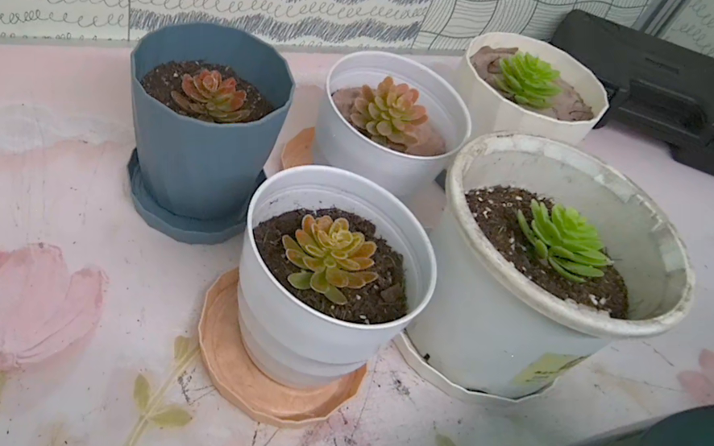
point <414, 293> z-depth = 15.5 in
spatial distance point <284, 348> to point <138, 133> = 8.2 in
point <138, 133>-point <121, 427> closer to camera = point <121, 427>
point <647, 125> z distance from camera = 31.1 in
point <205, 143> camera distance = 15.5 in
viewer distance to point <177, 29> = 18.0 in
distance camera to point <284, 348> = 13.9 in
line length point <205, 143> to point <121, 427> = 7.9 in
